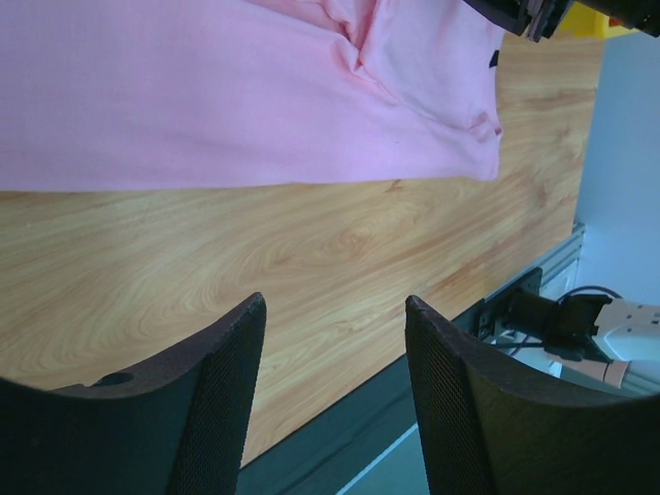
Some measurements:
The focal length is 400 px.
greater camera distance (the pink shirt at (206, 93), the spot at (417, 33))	The spot at (417, 33).
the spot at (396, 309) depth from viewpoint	43.2 cm.
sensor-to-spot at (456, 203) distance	45.9 cm.
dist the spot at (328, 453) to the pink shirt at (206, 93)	35.5 cm.
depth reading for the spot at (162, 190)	23.7 cm.
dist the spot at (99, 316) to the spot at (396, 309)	28.6 cm.
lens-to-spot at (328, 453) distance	41.1 cm.
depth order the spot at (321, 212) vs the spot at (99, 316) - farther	The spot at (321, 212).
